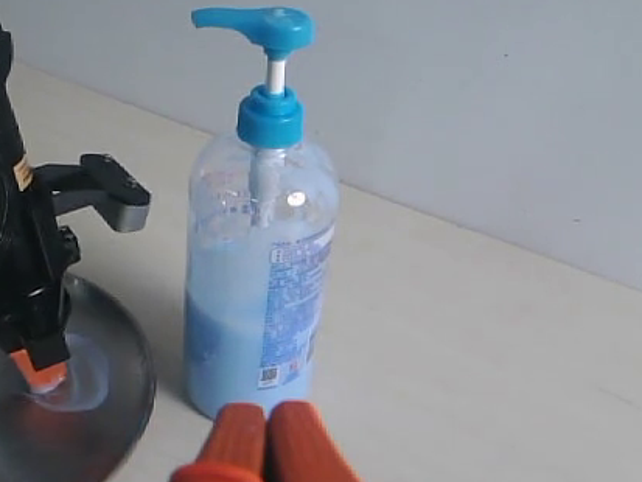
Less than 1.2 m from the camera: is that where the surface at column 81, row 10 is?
yep
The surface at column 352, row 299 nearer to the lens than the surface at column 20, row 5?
yep
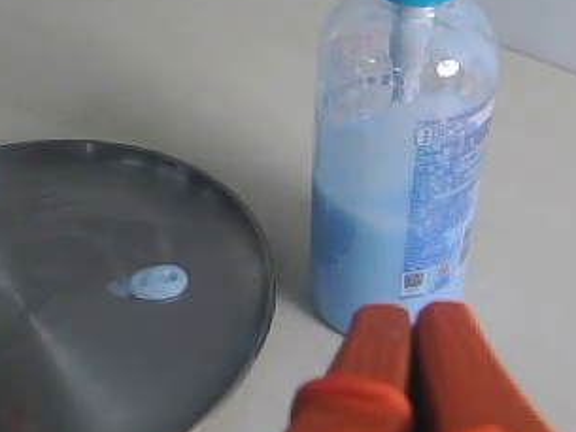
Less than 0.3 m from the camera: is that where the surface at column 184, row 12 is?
nope
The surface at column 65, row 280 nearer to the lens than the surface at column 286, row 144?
yep
